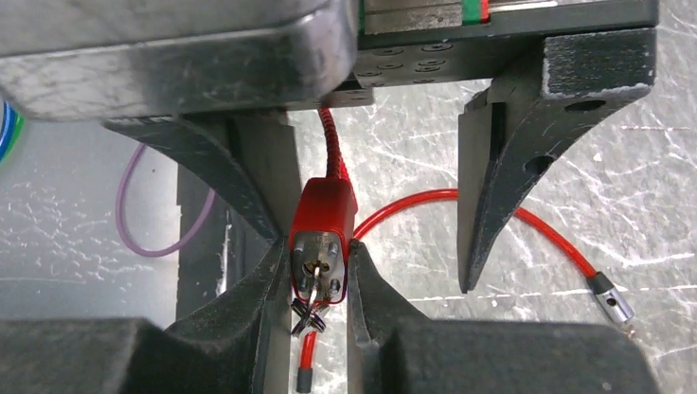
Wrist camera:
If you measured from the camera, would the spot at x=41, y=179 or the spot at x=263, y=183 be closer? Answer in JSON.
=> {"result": "spot at x=263, y=183"}
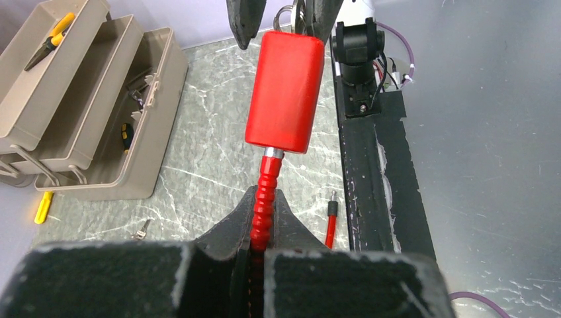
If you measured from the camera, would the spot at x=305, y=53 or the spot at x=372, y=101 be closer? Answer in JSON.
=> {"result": "spot at x=305, y=53"}
